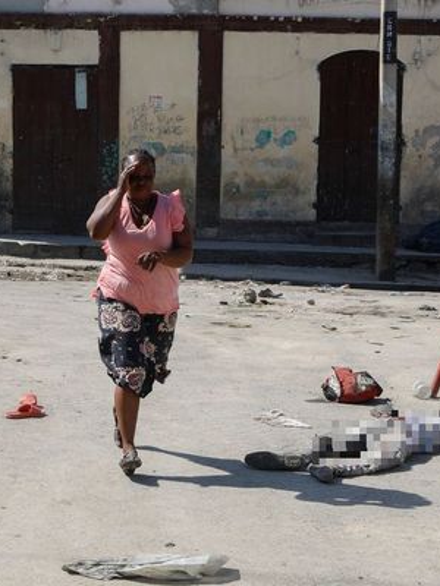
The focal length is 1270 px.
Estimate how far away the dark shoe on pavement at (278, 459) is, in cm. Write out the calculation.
Endpoints: (243, 459), (310, 463)
Real size ≈ 34.6 cm
Apparent size = √((310 - 243)² + (463 - 459)²) = 67 px
Depth = focal length × real size / apparent size = 1270 × 34.6 / 67 = 655.9 cm
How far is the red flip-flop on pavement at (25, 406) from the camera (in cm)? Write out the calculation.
Endpoints: (5, 416), (46, 413)
Real size ≈ 24.4 cm
Apparent size = √((46 - 5)² + (416 - 413)²) = 41 px
Depth = focal length × real size / apparent size = 1270 × 24.4 / 41 = 755.8 cm
